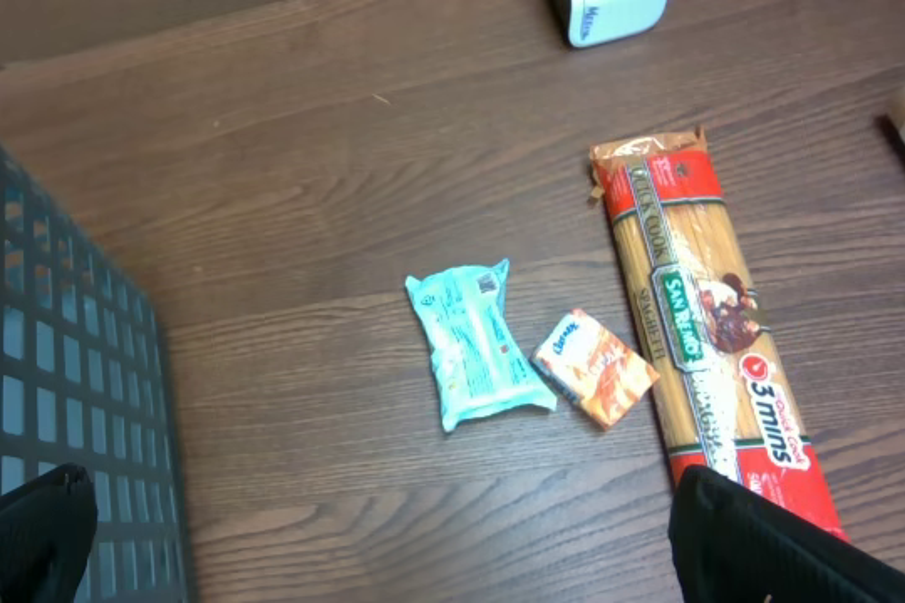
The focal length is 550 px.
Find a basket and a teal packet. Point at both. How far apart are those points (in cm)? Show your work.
Basket: pixel (0, 354), depth ≈ 23.8 cm
Teal packet: pixel (490, 382), depth ≈ 39.1 cm
Difference across the image ≈ 25.0 cm
Depth difference = 39.1 − 23.8 = 15.3 cm
Straight-line distance = √(difference across the image² + depth difference²) = √(25.0² + 15.3²) = 29.3 cm
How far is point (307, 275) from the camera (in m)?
0.479
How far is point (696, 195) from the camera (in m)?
0.413
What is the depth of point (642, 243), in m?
0.412
